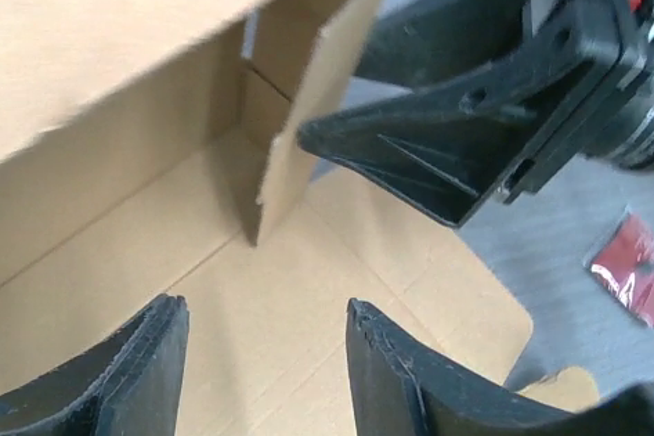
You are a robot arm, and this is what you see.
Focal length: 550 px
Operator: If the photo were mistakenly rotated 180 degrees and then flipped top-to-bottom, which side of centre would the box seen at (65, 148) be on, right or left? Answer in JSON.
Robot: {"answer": "right"}
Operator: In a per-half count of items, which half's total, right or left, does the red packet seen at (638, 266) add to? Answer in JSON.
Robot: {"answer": "right"}
